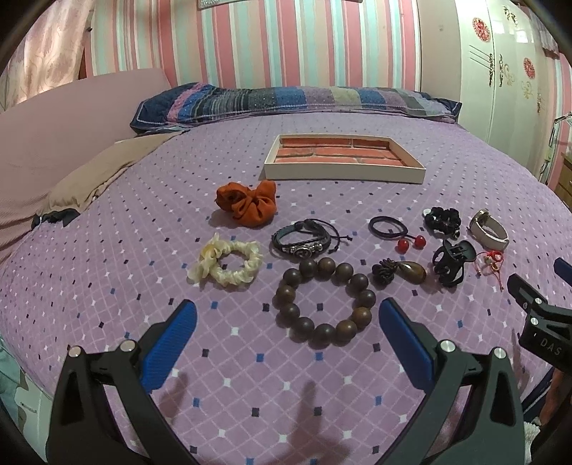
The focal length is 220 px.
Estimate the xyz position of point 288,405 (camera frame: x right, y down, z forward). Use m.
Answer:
(0.002, 0.142, 0.143)

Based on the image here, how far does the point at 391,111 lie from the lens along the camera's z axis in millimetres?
1085

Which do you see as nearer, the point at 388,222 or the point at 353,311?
the point at 353,311

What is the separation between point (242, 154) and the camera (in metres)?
0.580

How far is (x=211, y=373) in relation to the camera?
0.531 feet

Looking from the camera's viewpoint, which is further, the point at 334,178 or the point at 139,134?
the point at 139,134

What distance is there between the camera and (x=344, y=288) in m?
0.223

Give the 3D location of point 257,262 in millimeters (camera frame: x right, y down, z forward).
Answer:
(-29, 28, 224)

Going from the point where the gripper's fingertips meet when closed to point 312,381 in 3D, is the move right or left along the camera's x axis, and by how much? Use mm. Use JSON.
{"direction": "right", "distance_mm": 22}

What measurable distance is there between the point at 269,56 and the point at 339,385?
2008mm

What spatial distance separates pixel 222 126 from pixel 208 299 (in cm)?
98.9

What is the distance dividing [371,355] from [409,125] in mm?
1099

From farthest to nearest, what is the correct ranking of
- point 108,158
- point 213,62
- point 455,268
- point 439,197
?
1. point 213,62
2. point 108,158
3. point 439,197
4. point 455,268

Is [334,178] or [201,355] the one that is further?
[334,178]

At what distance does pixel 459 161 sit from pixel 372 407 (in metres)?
0.731

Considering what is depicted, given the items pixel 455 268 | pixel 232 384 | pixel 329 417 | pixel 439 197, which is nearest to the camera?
pixel 329 417

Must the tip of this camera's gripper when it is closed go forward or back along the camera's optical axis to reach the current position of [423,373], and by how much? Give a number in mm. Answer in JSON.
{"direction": "back", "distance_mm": 74}

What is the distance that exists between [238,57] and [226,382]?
2.030 meters

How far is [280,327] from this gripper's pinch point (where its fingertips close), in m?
0.083

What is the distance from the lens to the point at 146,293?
219 millimetres

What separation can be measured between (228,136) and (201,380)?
81.5 centimetres

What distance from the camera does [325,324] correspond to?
18.5 cm

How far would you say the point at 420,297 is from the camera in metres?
0.200

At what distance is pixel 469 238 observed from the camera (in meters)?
0.255

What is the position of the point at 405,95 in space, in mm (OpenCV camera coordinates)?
(823, -963, 1139)

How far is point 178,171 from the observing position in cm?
52.0

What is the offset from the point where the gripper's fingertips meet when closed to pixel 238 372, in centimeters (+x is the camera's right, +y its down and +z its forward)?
(-4.2, 8.7, 3.3)
